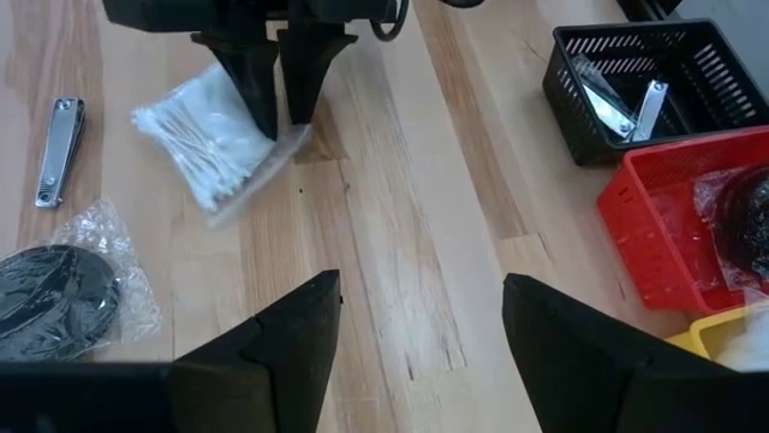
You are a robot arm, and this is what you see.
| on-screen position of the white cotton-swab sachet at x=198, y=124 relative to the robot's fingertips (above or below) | above |
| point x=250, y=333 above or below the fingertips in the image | below |
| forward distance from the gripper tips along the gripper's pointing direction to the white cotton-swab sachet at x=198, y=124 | 7.3 in |
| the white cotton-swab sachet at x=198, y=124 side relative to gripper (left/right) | left |
